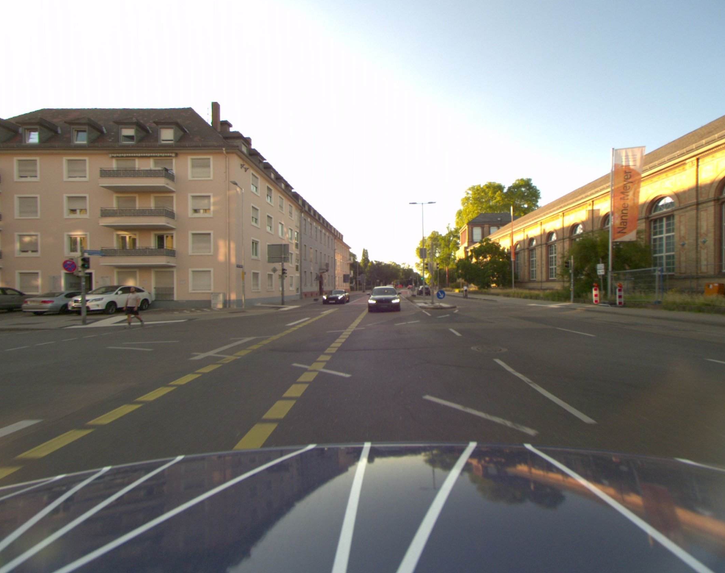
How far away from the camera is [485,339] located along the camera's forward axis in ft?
31.2

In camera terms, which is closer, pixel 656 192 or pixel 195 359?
pixel 195 359

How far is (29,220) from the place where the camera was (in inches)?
883

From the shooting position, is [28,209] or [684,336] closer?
[684,336]

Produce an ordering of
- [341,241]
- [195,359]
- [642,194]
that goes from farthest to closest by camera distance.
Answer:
1. [341,241]
2. [642,194]
3. [195,359]

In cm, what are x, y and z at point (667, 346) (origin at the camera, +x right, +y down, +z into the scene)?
(824, 162, 827)

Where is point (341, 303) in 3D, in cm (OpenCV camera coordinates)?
(-186, 156, 2807)

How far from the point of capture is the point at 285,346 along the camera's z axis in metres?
8.83

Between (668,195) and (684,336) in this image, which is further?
(668,195)

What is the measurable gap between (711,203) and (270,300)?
3192cm

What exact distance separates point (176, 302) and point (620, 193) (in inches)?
1207

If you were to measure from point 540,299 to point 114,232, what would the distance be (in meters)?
34.7

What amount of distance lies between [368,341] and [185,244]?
1861 centimetres

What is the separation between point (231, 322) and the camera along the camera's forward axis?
606 inches

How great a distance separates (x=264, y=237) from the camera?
27.2m

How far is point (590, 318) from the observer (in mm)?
15497

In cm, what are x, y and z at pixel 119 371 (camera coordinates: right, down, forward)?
(-508, 176, 661)

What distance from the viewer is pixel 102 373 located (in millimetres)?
6452

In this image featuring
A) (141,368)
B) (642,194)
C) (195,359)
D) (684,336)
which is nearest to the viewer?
(141,368)

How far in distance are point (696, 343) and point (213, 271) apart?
2447 centimetres

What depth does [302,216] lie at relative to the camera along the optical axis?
128ft

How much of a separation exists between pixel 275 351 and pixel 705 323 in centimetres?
1650

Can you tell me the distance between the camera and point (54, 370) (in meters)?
6.73
